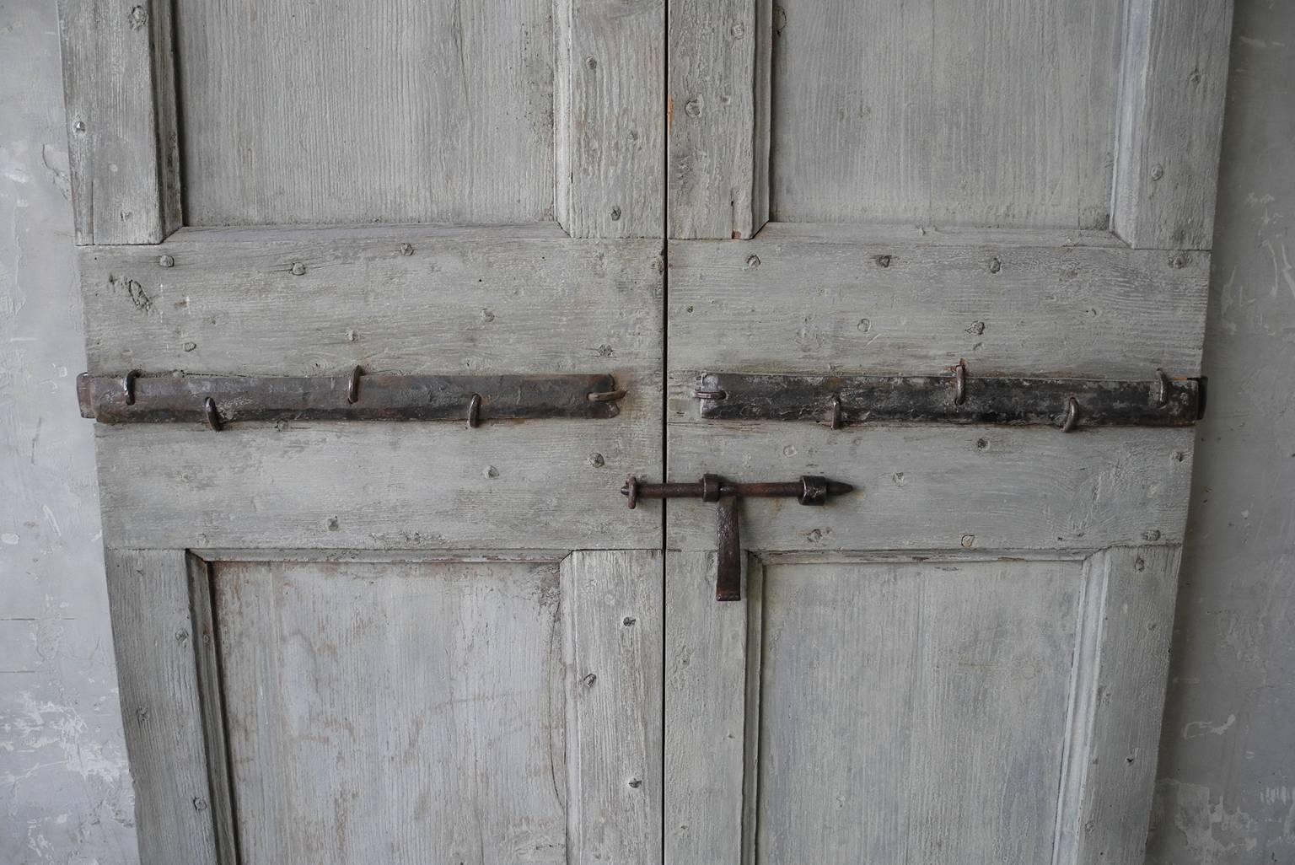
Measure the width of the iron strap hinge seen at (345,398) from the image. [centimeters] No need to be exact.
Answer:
about 3 centimeters
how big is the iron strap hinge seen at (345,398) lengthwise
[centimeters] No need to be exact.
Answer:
about 44 centimeters
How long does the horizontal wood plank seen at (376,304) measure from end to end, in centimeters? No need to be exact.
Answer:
about 47 centimeters
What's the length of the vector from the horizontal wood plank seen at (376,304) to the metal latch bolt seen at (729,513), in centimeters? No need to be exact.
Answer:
about 34 centimeters
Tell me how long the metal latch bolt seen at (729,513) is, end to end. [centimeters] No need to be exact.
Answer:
about 18 centimeters
